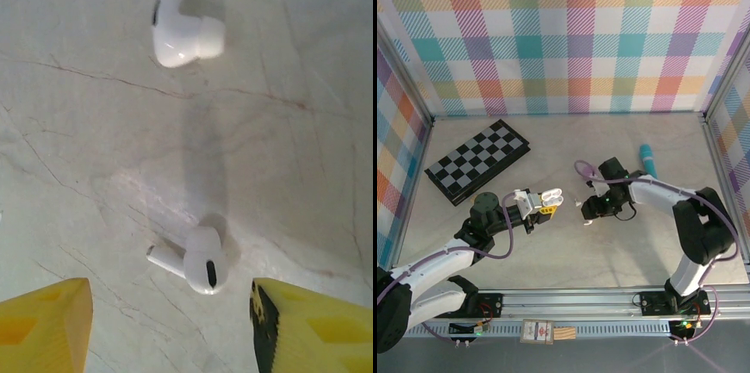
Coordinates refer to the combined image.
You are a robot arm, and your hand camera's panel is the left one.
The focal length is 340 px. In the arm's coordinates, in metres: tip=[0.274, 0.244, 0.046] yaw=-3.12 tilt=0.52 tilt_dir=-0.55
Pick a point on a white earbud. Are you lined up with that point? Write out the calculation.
White earbud: pixel (199, 262)
Going straight down, the gripper lands at: (202, 257)
Gap right in the image ≈ -0.001 m
Gap up in the image ≈ -0.002 m
Image right, in the arm's axes = (cos(yaw), sin(yaw)) = (cos(-3.12), sin(-3.12)) = (-1.000, -0.022)
Image up, in the arm's axes = (-sin(yaw), cos(yaw)) = (0.022, -1.000)
Move = gap right × image right + gap up × image up = -0.001 × (-1.000, -0.022) + (-0.002) × (0.022, -1.000) = (0.001, 0.002) m
New position = tip + move = (0.274, 0.244) + (0.001, 0.002) = (0.275, 0.246) m
Length of the move = √(0.001² + 0.002²) = 0.002 m
Lined up (within 0.02 m)? 0.002 < 0.02, so yes
